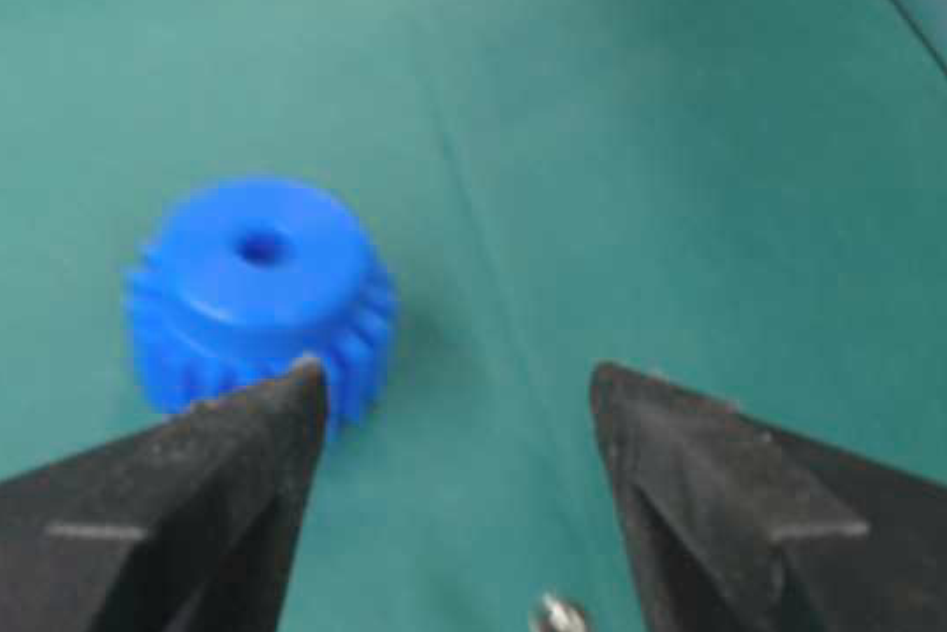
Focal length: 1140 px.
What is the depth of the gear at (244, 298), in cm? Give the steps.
Real span ≈ 6.5 cm
Endpoints: (128, 282), (393, 319)
Span in the image = √((393 - 128)² + (319 - 282)²) = 268 px
Depth = focal length · real span / span in the image = 1140 · 6.5 / 268 = 27.6 cm
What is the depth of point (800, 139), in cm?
40.2
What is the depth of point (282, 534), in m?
0.133
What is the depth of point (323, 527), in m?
0.271
